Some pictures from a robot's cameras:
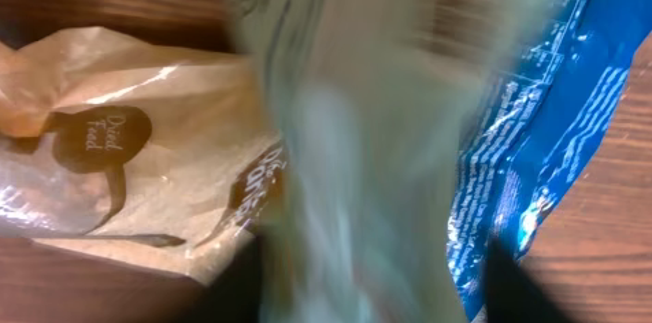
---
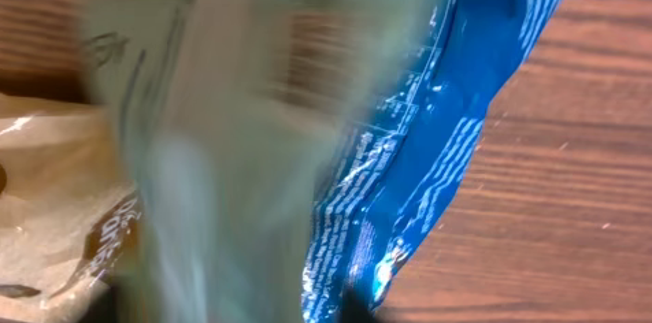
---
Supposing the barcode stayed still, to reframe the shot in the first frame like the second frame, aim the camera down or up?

up

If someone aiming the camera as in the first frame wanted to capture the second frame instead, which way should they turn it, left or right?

right

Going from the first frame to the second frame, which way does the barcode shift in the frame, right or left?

left

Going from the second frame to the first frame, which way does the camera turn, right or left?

left

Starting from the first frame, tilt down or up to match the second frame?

up

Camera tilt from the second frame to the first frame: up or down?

down

